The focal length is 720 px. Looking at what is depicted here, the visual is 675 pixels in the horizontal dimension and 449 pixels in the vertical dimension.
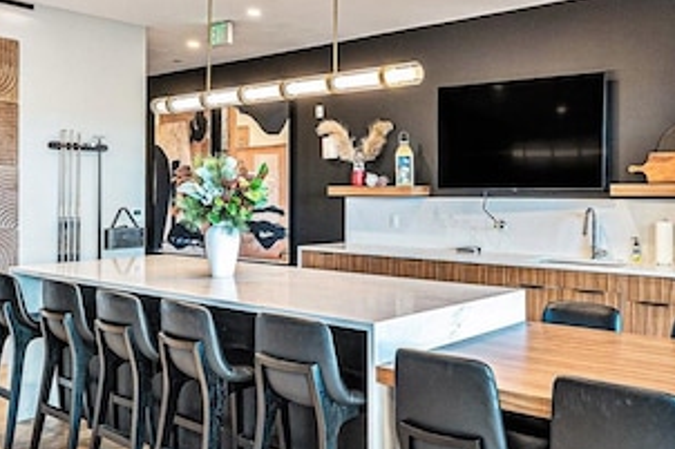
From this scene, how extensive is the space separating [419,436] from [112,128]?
515 cm

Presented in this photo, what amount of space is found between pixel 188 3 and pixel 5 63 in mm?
1485

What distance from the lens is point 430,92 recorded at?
6381 mm

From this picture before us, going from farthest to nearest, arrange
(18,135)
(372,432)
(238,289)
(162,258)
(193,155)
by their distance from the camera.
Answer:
(193,155), (18,135), (162,258), (238,289), (372,432)

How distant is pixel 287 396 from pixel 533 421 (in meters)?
0.89

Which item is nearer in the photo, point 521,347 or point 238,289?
point 521,347

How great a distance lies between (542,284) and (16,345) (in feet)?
10.5

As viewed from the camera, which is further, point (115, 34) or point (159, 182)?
point (159, 182)

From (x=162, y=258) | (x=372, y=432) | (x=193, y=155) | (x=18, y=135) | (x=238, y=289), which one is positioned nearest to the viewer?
(x=372, y=432)

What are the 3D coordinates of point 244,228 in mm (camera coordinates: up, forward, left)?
(-14, 4175, 487)

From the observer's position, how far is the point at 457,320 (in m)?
2.83

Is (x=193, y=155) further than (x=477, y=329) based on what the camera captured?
Yes

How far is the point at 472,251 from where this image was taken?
5.89 meters

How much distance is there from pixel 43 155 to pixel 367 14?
286 centimetres

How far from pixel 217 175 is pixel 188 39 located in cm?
375

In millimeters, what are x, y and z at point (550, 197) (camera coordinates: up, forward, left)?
(207, 5454, -1669)

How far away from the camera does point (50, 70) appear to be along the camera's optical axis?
6.33 m

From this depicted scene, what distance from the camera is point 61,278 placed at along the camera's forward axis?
405 centimetres

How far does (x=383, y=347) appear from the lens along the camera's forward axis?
2577mm

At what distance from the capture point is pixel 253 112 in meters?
8.16

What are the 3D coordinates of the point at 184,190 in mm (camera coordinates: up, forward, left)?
(191, 4063, 788)

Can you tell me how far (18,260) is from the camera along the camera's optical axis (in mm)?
6274

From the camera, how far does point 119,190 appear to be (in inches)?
267
